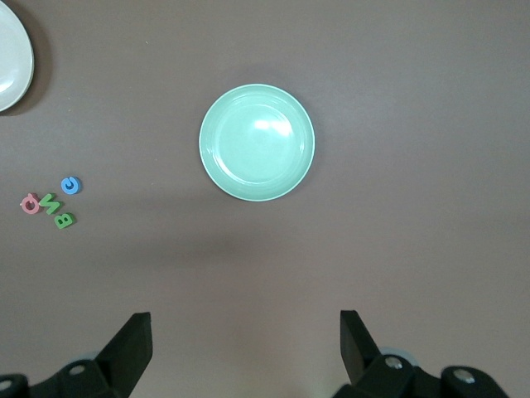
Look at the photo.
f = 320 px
For the gripper to line up with the pale mint green round plate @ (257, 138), what vertical move in the gripper's frame is needed? Report lengths in centimetres. -> 12.0 up
